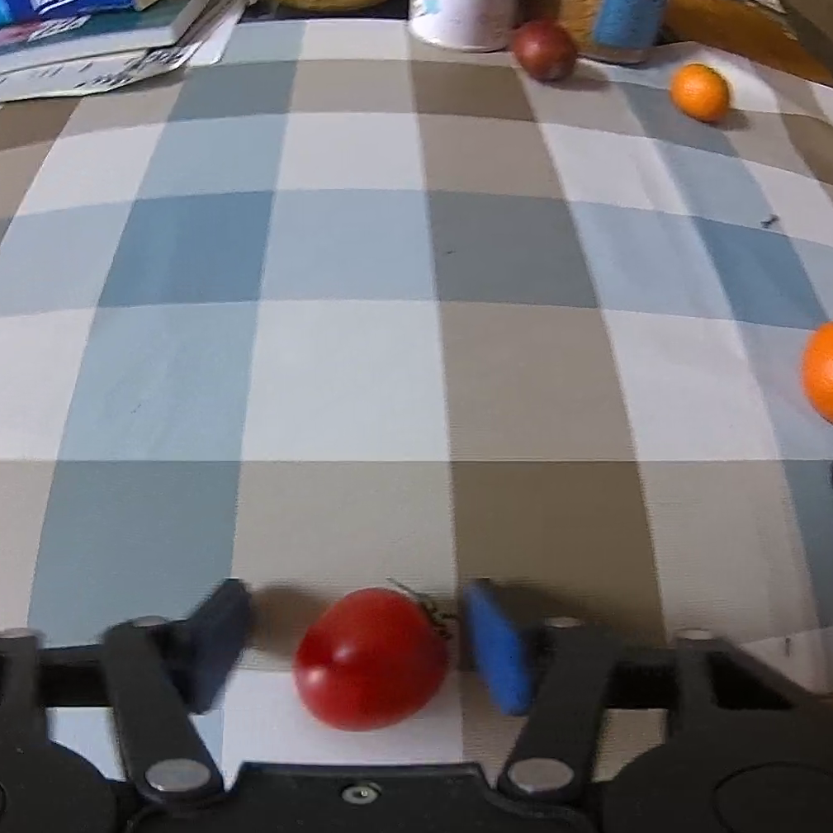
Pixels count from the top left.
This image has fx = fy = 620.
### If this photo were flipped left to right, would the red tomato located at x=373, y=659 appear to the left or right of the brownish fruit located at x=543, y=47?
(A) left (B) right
B

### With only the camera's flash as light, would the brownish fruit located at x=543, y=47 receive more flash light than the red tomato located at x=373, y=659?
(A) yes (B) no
B

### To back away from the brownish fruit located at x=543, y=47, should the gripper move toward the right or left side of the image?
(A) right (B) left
B

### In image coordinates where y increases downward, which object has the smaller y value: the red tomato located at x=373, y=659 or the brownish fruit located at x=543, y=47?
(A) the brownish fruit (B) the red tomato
A

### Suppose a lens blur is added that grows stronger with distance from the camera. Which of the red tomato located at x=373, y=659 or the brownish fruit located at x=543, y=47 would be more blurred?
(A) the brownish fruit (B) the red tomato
A

